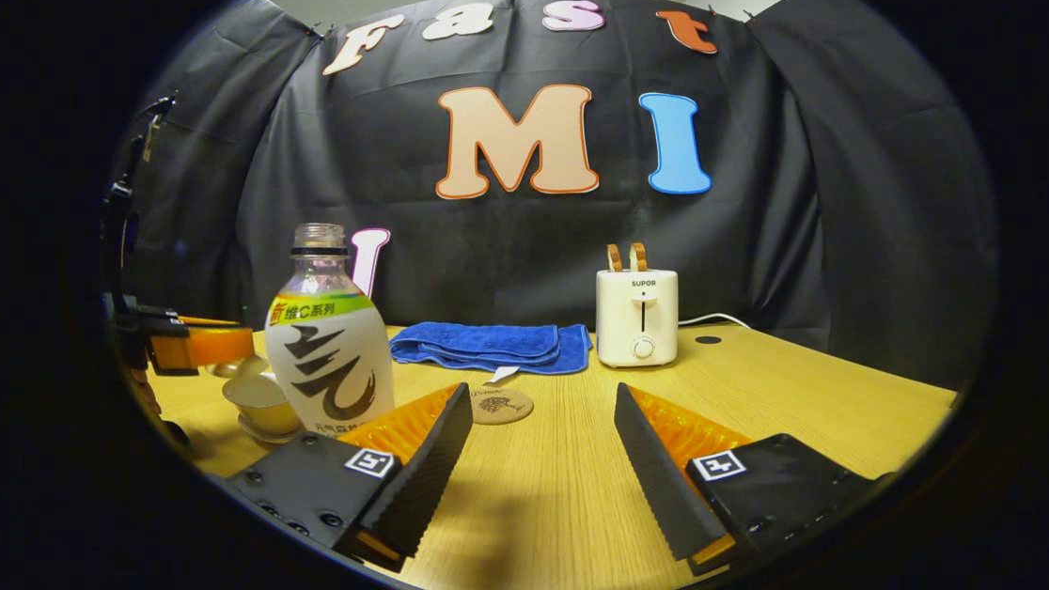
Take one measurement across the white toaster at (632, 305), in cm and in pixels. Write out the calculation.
Real size ≈ 13.0 cm
Edge pixels: (596, 305), (679, 305)
Size in the image = 679 - 596 = 83 px
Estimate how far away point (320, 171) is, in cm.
69.4
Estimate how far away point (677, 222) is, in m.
0.727
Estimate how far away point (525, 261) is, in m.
0.722
